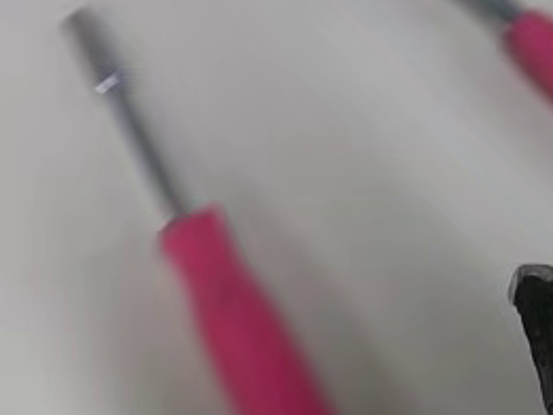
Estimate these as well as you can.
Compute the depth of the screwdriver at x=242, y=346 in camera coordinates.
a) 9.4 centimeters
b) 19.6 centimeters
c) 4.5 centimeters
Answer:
b
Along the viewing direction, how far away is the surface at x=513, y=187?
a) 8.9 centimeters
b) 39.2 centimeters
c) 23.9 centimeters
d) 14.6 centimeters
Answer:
c
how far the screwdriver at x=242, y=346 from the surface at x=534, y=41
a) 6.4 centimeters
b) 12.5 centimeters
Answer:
b
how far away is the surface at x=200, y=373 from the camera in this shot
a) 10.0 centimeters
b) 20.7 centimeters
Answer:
b
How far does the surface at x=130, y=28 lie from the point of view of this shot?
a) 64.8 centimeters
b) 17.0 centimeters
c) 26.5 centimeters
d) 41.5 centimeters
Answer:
c
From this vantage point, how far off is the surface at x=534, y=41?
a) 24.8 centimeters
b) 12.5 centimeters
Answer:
a
